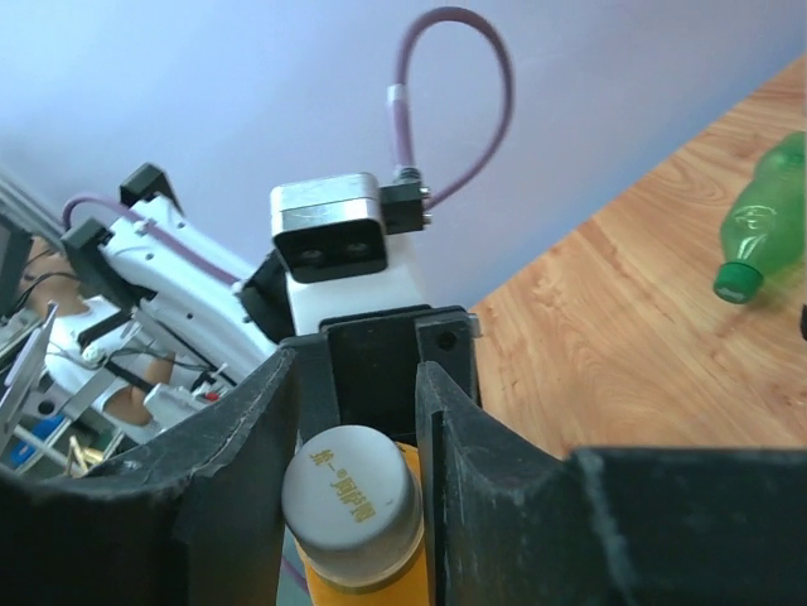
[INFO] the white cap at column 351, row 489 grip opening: 0.028 metres
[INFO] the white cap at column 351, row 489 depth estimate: 0.119 metres
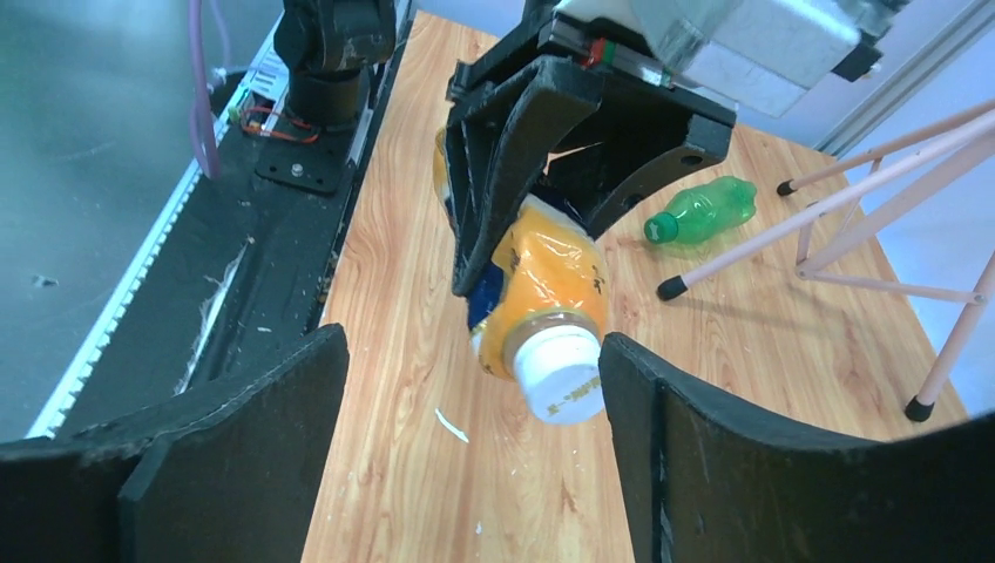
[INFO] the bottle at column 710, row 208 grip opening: 0.056 metres
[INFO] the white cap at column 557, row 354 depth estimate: 0.158 metres
